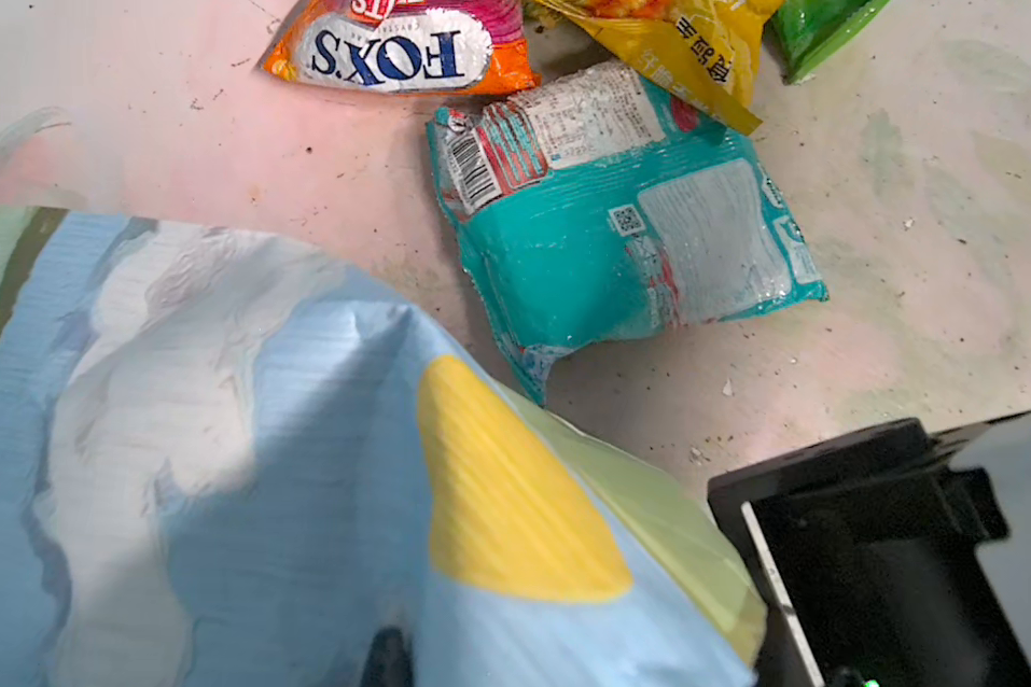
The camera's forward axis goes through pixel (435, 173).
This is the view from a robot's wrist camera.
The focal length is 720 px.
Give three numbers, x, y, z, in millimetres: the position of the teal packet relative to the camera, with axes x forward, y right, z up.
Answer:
(296, 87, 8)
